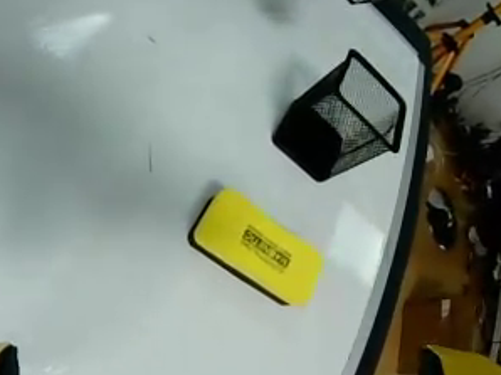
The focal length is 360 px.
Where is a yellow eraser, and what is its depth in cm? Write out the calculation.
Position in the image: (234, 232)
Edge pixels: (240, 278), (277, 223)
Size in the image = √((277 - 240)² + (278 - 223)²) = 66 px
Real size ≈ 5.3 cm
Distance = focal length · real size / size in the image = 360 · 5.3 / 66 = 28.9 cm
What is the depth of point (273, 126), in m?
0.345
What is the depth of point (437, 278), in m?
1.628
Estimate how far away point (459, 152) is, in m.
2.100
